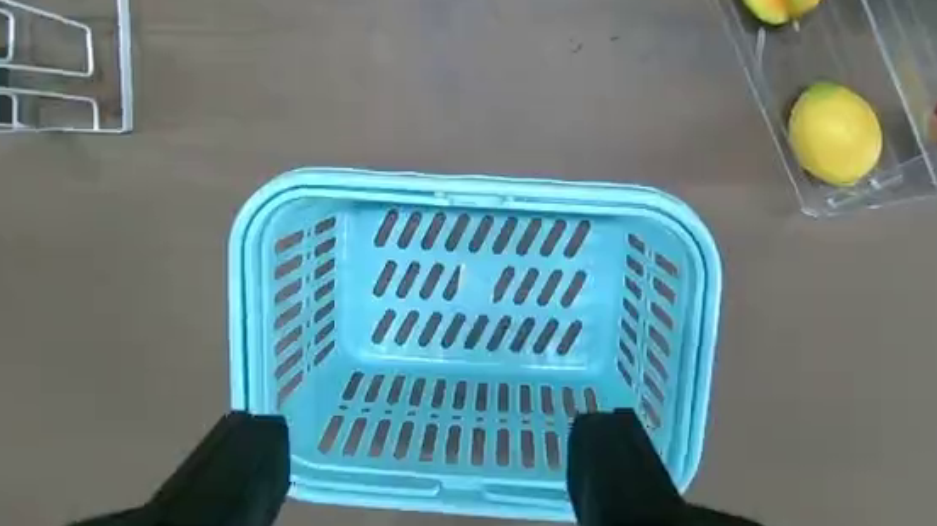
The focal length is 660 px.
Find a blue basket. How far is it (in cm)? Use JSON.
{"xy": [430, 324], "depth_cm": 62.0}
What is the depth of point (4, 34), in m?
0.599
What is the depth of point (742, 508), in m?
0.635
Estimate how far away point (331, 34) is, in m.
0.584
